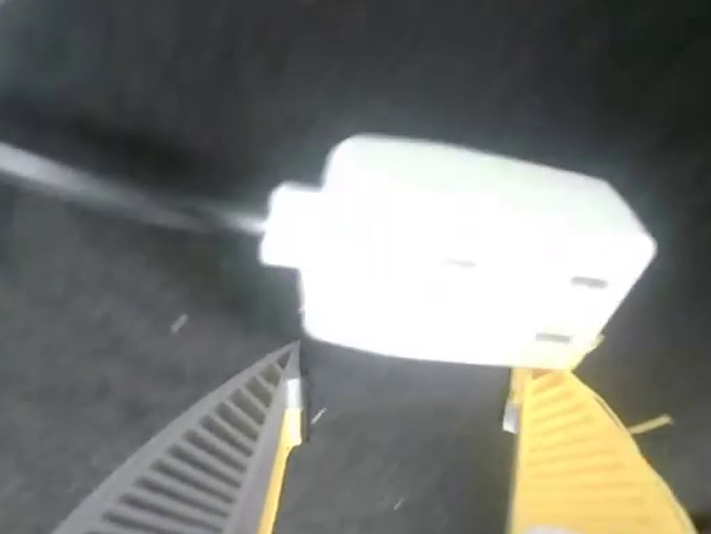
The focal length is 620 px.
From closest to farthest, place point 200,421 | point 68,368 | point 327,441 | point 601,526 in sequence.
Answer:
1. point 601,526
2. point 200,421
3. point 68,368
4. point 327,441

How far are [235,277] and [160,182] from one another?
0.023m

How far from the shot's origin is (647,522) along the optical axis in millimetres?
80

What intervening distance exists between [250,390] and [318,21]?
62mm

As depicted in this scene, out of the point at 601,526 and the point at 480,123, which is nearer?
the point at 601,526

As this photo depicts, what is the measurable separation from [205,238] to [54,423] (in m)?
0.057

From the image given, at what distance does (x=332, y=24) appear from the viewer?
0.297ft

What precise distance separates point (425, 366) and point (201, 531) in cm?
6.5

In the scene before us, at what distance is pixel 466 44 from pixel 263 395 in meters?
0.067

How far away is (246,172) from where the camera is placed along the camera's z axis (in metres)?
0.103

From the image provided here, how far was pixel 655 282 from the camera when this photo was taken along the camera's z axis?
5.02 inches

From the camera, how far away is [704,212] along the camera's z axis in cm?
11.8

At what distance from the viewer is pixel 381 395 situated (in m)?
0.140

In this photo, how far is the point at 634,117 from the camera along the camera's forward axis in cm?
10.4

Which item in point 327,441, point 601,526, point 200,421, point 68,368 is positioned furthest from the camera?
point 327,441

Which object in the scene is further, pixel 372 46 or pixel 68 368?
pixel 68 368

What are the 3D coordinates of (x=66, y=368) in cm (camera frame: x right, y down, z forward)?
(-5.6, 2.0, 12.4)

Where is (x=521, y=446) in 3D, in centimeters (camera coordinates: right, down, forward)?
(2.6, 2.8, 9.7)

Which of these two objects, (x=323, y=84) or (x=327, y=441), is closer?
(x=323, y=84)

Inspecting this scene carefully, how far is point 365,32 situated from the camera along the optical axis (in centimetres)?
9.2

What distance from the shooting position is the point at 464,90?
99mm

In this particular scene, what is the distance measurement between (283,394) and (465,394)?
49 mm

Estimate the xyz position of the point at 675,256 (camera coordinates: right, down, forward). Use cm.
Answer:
(6.4, -0.2, 12.4)
